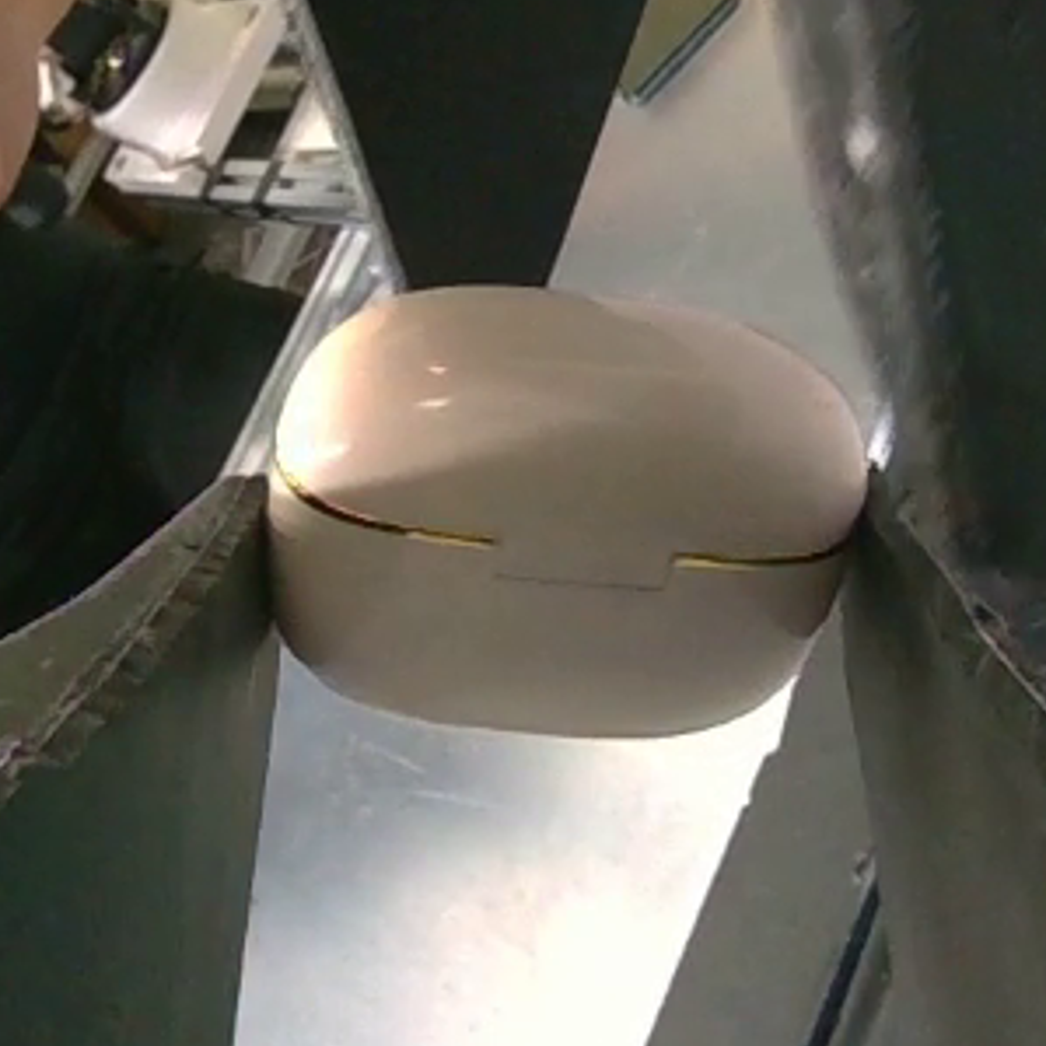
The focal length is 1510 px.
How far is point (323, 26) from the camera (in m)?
0.157
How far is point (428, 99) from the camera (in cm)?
16.3
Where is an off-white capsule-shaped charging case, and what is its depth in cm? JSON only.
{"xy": [561, 463], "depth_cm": 12.1}
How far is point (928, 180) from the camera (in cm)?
7.8
